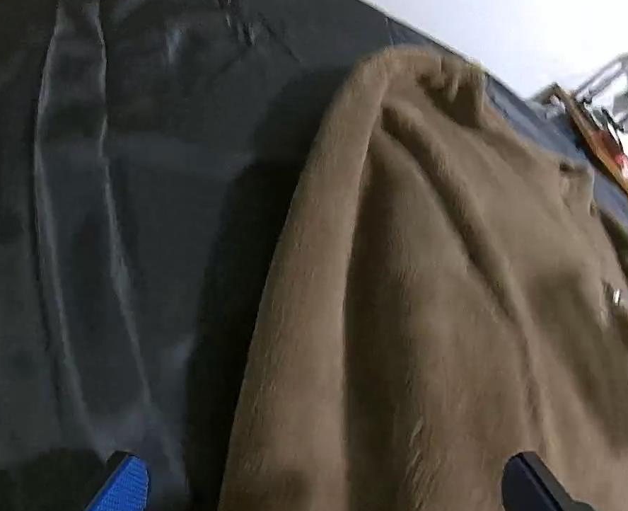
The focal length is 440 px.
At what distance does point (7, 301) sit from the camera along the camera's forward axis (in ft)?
0.391

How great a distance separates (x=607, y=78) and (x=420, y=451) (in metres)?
2.100

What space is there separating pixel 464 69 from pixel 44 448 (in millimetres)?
351

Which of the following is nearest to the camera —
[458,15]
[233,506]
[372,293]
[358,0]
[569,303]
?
[233,506]

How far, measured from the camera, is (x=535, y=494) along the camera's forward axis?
0.079 metres

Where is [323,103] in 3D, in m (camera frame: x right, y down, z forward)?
(0.006, -0.097, 0.266)

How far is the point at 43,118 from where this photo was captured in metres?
0.161

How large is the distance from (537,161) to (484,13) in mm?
1481

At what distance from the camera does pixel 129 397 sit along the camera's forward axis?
126 millimetres

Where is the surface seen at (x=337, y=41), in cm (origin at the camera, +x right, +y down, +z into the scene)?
(1.8, -17.9, 33.0)

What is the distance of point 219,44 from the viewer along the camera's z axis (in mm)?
248

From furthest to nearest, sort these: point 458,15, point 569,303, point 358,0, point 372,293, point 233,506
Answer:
1. point 458,15
2. point 358,0
3. point 569,303
4. point 372,293
5. point 233,506

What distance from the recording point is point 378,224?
0.195m

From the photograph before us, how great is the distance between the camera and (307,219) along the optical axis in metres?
0.175

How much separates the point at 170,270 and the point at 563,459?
0.722ft

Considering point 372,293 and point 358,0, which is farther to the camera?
point 358,0

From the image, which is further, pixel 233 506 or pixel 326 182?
pixel 326 182

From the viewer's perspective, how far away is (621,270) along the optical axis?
38.7 cm

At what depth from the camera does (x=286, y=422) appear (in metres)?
0.130

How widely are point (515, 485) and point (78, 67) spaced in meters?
0.250

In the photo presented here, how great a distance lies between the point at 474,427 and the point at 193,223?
13.9 centimetres

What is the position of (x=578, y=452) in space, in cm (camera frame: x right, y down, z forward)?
(15.7, 11.0, 20.2)

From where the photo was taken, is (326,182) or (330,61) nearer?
(326,182)
